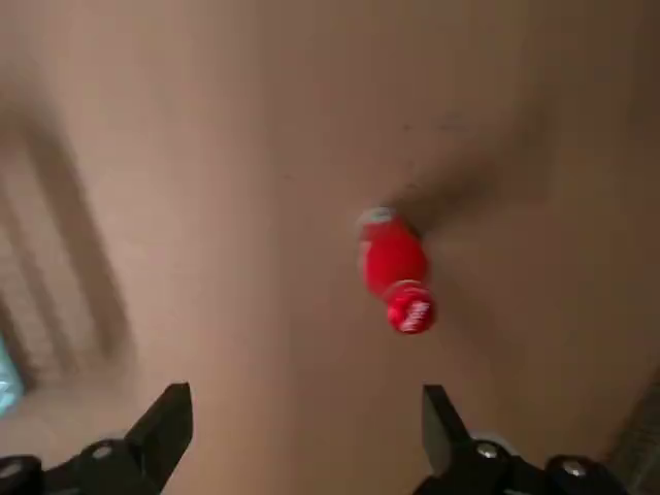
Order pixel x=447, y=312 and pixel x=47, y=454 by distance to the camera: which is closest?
pixel x=447, y=312
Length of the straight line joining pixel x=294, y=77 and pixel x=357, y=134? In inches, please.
approx. 3.1 inches
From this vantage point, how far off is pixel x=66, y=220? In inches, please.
approx. 16.4 inches
